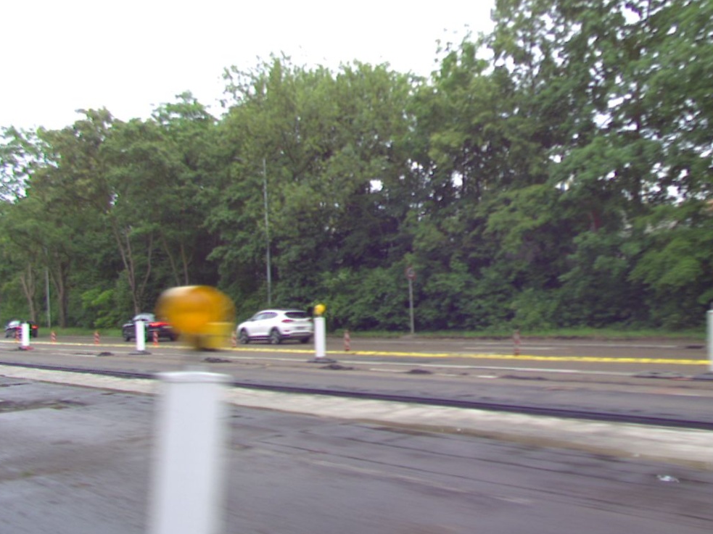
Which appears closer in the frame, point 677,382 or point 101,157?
point 677,382

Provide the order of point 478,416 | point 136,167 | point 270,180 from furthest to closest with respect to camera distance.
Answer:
point 136,167, point 270,180, point 478,416

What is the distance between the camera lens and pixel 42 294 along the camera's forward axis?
75021mm

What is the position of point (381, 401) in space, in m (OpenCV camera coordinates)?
(0.42, 2.17, 11.92)

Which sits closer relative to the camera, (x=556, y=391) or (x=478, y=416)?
(x=478, y=416)

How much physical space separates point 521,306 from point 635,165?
24.4ft

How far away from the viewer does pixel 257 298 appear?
4583 cm

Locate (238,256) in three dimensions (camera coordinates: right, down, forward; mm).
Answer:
(-6766, -524, 43638)

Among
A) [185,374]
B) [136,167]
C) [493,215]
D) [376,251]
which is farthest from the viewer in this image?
[136,167]

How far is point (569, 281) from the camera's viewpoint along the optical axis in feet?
90.6

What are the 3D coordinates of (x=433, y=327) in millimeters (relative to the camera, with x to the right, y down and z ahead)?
(3619, 2735, 33400)

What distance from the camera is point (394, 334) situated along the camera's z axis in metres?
33.4

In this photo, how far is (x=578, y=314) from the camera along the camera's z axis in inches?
1090

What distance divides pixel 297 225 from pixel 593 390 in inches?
1020

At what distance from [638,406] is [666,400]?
62 cm

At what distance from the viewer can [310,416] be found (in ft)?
35.5

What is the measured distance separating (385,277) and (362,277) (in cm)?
370

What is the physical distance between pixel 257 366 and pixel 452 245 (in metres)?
13.6

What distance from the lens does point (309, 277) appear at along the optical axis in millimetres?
38903

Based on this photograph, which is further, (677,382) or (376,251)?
(376,251)

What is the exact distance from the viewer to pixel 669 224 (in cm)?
2459

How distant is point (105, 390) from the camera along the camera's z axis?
54.0 ft

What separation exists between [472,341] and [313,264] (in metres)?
13.0
